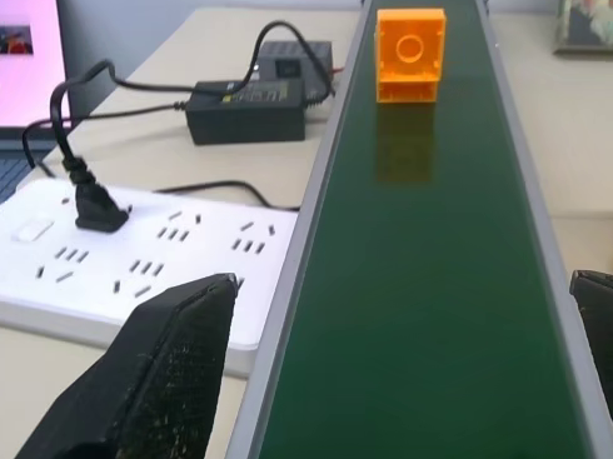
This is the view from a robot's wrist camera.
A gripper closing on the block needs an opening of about 0.03 m.
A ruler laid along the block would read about 0.05 m.
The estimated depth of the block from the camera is 0.24 m.
